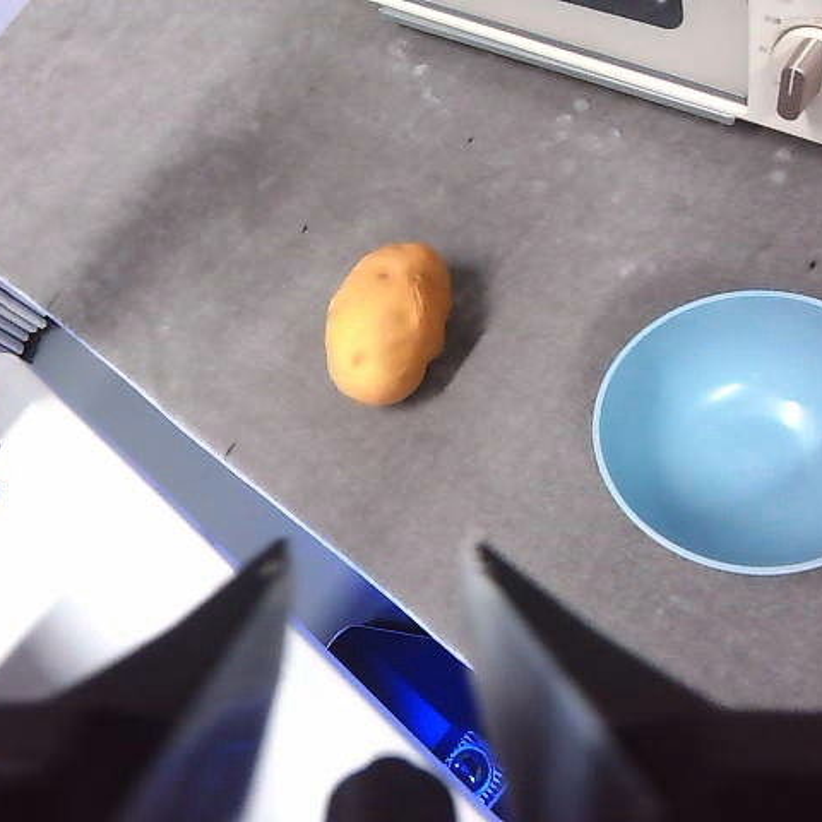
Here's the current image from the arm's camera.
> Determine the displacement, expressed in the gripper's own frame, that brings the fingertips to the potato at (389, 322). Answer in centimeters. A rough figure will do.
right by 1 centimeter / down by 3 centimeters / forward by 27 centimeters
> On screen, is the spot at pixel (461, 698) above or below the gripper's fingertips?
below
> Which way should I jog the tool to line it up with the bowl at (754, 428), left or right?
right
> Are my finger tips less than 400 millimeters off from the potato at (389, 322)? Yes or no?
yes
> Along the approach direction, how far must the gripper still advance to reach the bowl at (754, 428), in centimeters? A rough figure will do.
22 centimeters
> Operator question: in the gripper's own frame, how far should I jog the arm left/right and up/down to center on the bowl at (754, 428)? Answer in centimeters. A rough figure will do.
right by 18 centimeters / down by 7 centimeters
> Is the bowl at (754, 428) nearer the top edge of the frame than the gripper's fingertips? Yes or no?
yes
